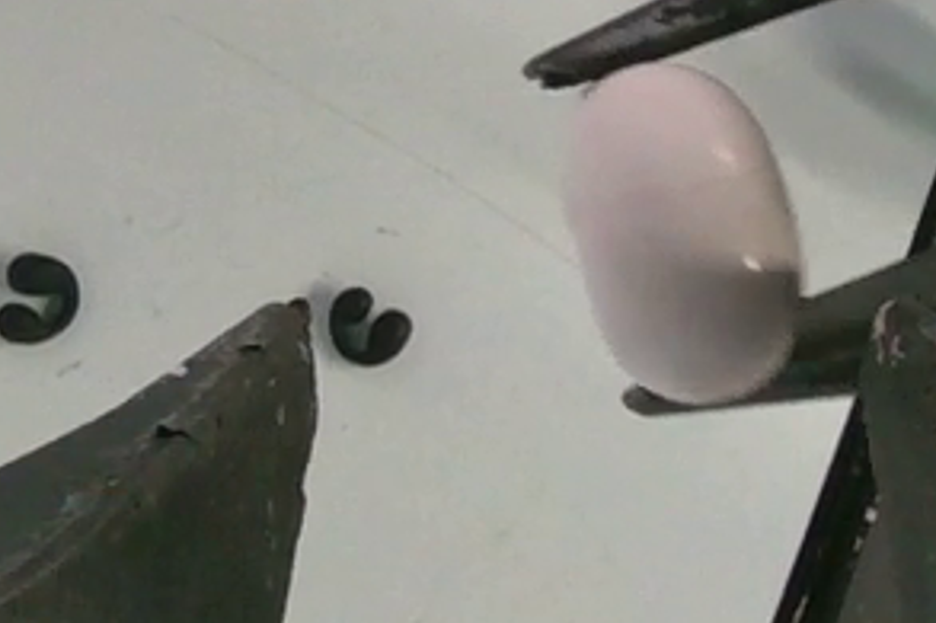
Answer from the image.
Tip to tip, the white earbud @ column 675, row 206 measures about 3.9 cm.
